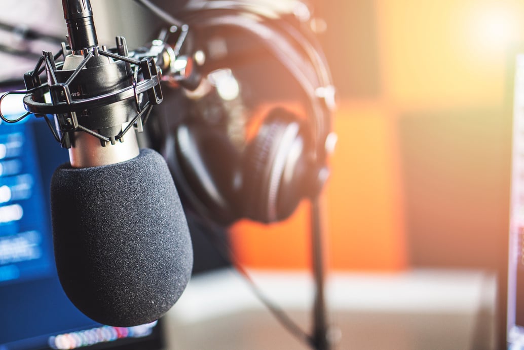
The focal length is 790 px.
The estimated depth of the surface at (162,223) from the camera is 19.0 inches.
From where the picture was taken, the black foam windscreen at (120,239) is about 18.5 inches away.
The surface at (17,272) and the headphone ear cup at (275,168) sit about 11.5 inches from each other.
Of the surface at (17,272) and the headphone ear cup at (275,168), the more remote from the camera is the surface at (17,272).
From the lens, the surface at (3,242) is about 29.8 inches away.
